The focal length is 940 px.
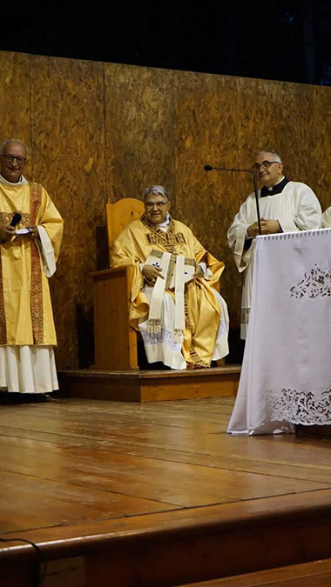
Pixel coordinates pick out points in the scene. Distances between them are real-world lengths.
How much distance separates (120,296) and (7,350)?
37.5 inches

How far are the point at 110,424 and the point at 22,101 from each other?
366 cm

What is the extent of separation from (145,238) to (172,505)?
5077 mm

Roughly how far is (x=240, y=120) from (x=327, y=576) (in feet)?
22.0

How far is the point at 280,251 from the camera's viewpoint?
3.98 meters

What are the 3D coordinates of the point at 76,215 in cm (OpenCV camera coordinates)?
(-74, -65, 778)

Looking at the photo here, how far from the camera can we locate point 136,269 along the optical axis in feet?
22.7

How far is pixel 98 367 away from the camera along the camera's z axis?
23.8 ft

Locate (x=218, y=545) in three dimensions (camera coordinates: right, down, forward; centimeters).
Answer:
(12, 60, 223)

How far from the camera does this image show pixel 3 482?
2910mm

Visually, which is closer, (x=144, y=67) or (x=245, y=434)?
(x=245, y=434)

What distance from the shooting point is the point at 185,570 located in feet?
7.11

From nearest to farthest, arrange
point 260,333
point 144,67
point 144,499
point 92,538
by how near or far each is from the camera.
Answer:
point 92,538 < point 144,499 < point 260,333 < point 144,67

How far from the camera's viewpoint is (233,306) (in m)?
8.46

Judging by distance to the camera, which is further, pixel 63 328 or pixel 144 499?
pixel 63 328

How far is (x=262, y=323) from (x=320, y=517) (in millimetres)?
1670

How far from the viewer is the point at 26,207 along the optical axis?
22.4 ft

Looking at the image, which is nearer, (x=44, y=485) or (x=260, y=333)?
(x=44, y=485)

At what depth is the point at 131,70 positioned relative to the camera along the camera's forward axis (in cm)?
812

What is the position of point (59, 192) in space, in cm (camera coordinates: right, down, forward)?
(-87, -83, 771)

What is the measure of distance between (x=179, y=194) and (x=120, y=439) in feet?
14.6

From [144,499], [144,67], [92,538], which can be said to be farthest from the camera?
[144,67]

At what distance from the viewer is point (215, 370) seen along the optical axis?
670cm
